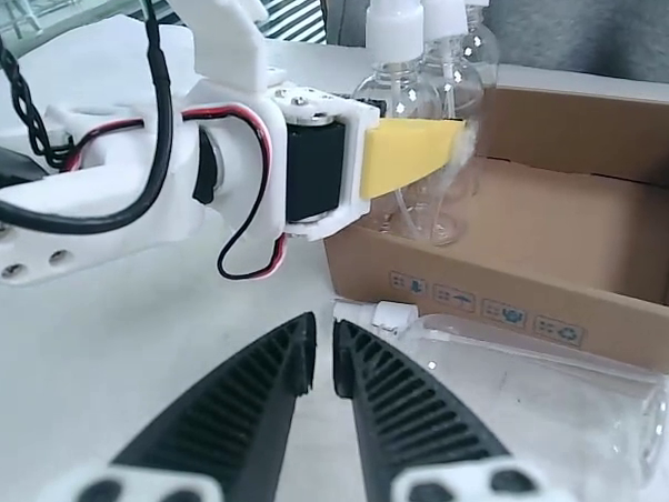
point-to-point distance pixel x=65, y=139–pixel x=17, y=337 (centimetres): 17.3
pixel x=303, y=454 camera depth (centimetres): 24.8
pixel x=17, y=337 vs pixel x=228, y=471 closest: pixel x=228, y=471
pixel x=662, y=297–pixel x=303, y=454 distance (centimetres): 21.4
